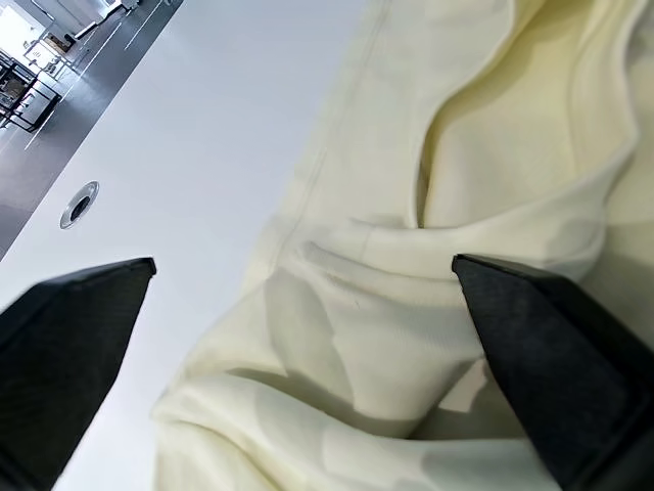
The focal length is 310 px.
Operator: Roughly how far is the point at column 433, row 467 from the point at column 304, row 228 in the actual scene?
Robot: ~11.8 cm
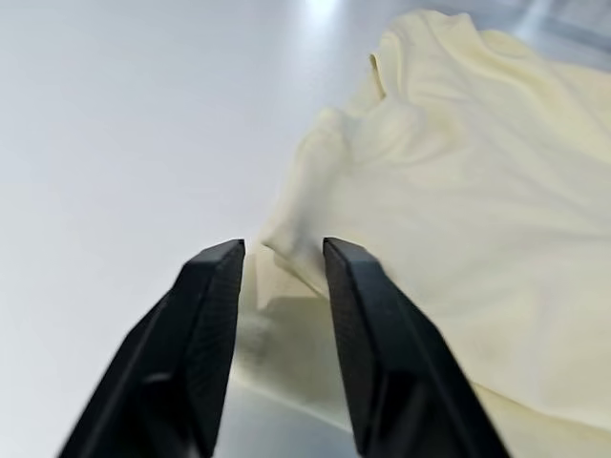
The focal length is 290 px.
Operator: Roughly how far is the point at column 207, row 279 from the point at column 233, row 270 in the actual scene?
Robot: ~1.4 cm
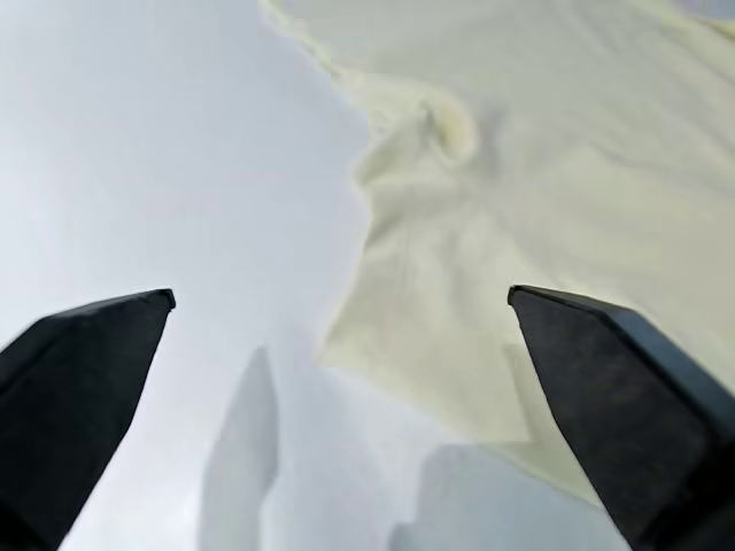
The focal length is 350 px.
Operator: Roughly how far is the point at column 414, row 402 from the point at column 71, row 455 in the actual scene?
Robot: ~9.9 cm
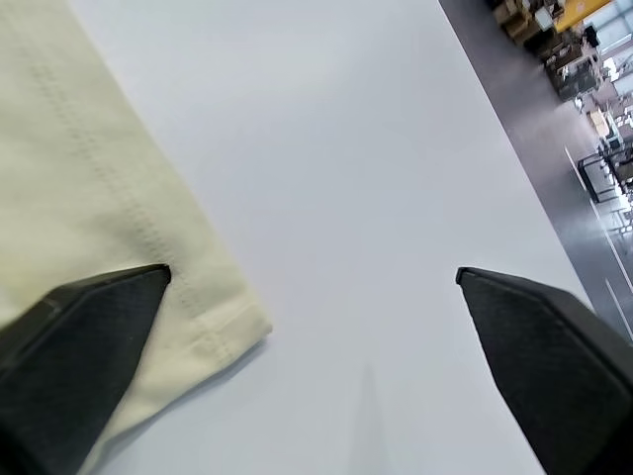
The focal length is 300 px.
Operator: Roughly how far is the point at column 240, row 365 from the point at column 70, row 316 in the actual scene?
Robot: ~5.4 cm
